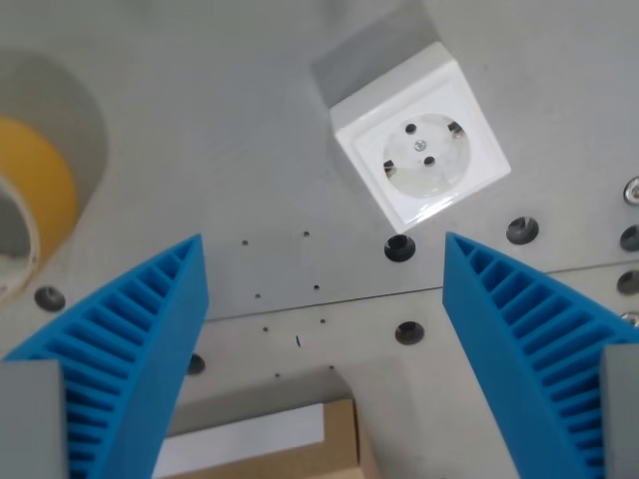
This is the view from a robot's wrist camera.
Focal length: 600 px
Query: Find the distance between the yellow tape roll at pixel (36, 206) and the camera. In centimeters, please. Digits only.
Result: 28.9
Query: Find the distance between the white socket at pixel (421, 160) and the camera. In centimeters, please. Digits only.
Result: 29.2
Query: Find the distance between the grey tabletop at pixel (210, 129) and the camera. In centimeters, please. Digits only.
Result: 31.8
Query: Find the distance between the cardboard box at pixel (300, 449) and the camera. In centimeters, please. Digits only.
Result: 36.6
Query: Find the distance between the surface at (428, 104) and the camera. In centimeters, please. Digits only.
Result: 26.4
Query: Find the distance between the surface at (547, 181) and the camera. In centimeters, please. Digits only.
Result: 33.3
